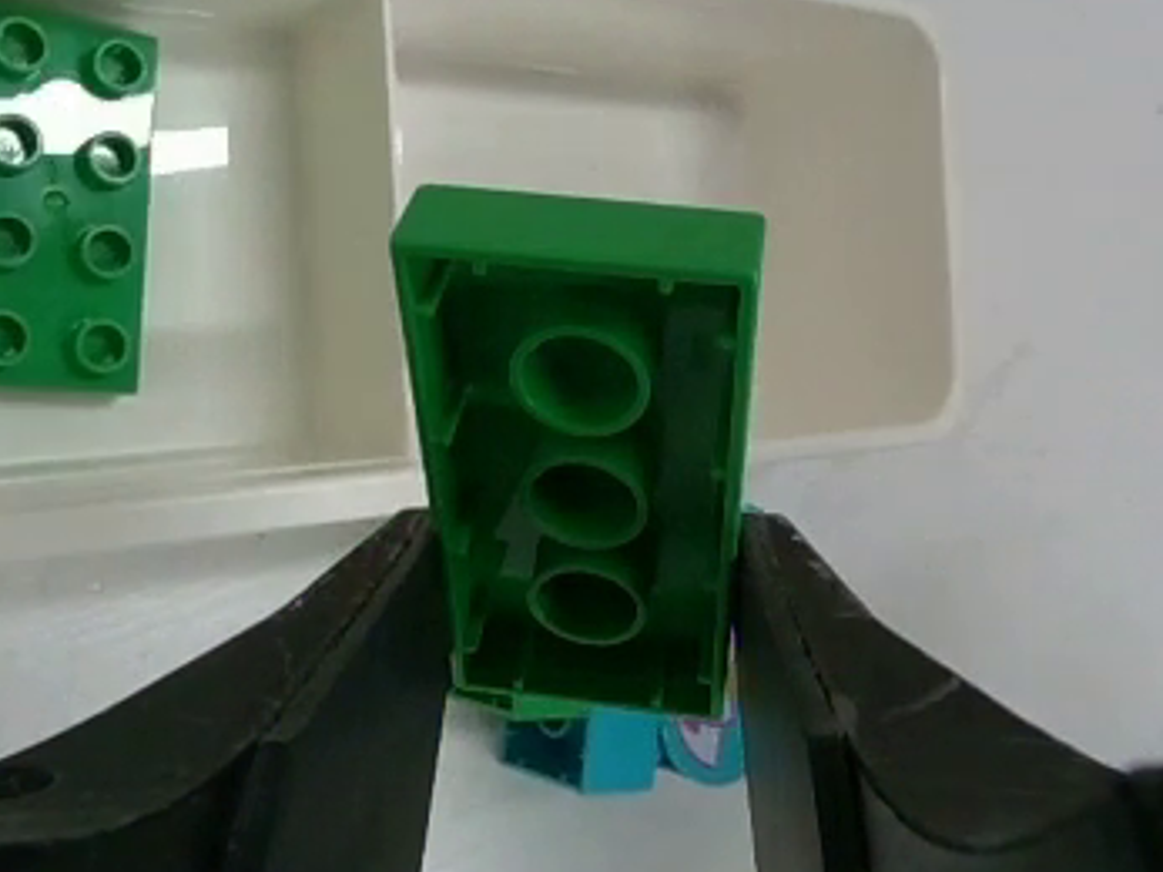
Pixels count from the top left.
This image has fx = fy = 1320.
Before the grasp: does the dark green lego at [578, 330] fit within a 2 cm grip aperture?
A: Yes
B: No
B: No
